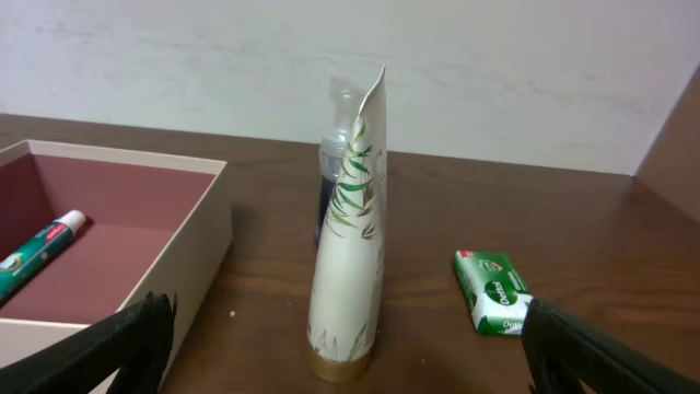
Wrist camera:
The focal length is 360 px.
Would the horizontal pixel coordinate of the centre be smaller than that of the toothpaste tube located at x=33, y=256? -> no
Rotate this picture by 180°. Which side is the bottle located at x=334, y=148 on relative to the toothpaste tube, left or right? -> left
